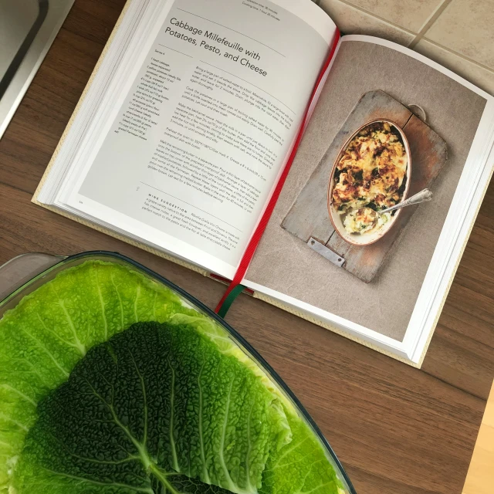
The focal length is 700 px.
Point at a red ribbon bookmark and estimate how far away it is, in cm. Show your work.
Pixel: (272, 198)
Endpoints: (221, 314), (337, 32)
Span in the image = √((337 - 221)² + (314 - 32)²) = 305 px
Physical span ≈ 25.3 cm
Distance = focal length · physical span / span in the image = 700 · 25.3 / 305 = 58.1 cm
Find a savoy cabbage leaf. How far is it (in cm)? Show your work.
Pixel: (152, 420)
Endpoints: (27, 436), (279, 404)
Span in the image = √((279 - 27)² + (436 - 404)²) = 254 px
Physical span ≈ 16.6 cm
Distance = focal length · physical span / span in the image = 700 · 16.6 / 254 = 45.7 cm
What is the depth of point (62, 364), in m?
0.472
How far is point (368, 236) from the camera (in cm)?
59.3
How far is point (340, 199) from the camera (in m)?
0.594
